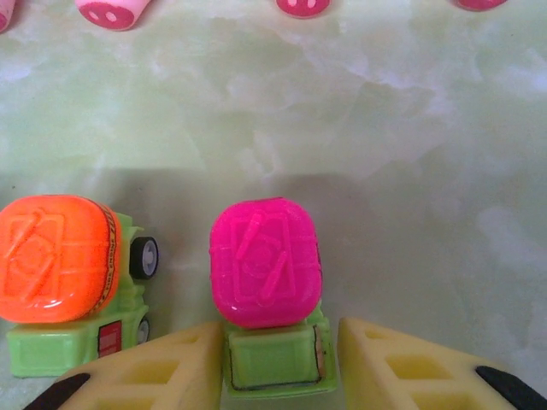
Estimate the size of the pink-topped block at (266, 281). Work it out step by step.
Physical size ≈ 2.8 cm
Edge pixels: (258, 201), (271, 326)
Size in pixels = sqrt((271 - 258)^2 + (326 - 201)^2) = 126 px
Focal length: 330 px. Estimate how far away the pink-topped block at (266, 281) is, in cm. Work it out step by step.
Distance = focal length * physical size / size in pixels = 330 * 2.8 / 126 = 7.3 cm
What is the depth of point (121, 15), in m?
0.113
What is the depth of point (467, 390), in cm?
5.5
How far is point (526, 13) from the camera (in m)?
0.116
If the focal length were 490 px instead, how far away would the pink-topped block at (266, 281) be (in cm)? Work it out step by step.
Distance = focal length * physical size / size in pixels = 490 * 2.8 / 126 = 10.9 cm
